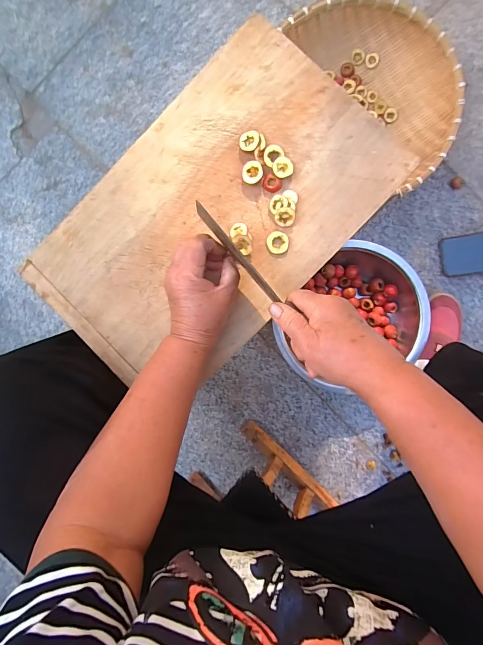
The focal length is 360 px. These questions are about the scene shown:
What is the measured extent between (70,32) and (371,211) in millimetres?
798

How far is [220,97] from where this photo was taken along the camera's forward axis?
43.1 cm

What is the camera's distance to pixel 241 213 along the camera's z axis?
445 mm

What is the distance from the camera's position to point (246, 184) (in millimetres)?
442

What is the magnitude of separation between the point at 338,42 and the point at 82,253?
2.124ft

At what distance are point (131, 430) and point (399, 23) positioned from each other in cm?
80.7

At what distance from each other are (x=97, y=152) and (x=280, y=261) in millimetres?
571

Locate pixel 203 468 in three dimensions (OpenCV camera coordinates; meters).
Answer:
(-0.082, 0.309, 0.781)

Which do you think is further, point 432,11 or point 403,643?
point 432,11

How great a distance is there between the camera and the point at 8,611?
0.810ft

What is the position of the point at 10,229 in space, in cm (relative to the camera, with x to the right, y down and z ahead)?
(-52.6, -21.4, 78.4)

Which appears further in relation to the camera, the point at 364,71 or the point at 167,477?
the point at 364,71

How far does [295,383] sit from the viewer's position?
761mm

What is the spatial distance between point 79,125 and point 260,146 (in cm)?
55.3

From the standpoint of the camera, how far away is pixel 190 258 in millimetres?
389

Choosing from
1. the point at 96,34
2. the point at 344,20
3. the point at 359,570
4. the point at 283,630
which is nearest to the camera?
the point at 283,630

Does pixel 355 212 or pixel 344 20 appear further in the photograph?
pixel 344 20

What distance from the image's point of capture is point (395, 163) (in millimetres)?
431

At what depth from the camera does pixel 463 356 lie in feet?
1.886

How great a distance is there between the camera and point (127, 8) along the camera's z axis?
723 mm

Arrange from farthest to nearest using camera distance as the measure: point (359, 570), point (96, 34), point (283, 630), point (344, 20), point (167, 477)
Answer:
1. point (96, 34)
2. point (344, 20)
3. point (359, 570)
4. point (167, 477)
5. point (283, 630)

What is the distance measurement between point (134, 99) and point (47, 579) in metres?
0.827

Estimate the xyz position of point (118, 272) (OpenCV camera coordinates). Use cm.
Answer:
(-16.2, -6.7, 46.1)
